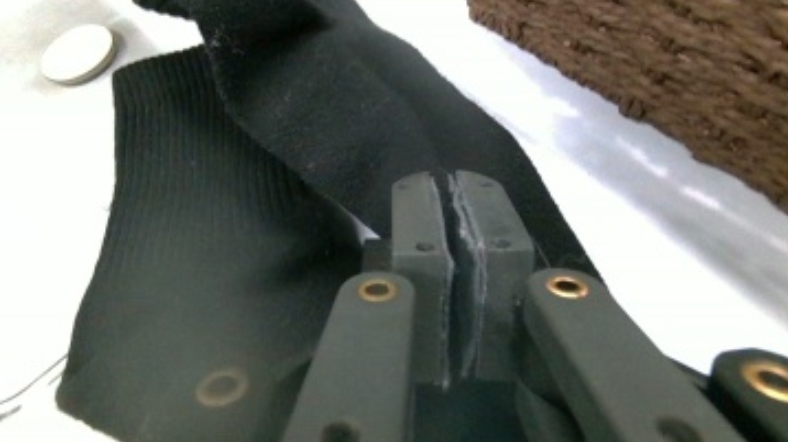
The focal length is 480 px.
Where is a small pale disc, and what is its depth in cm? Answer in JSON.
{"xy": [78, 58], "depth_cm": 22.6}
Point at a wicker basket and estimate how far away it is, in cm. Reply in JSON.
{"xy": [701, 16], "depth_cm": 12.7}
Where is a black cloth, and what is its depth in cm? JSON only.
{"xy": [278, 119], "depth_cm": 14.4}
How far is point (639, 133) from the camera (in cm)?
16.4
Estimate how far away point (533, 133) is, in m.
0.171
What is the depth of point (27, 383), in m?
0.151
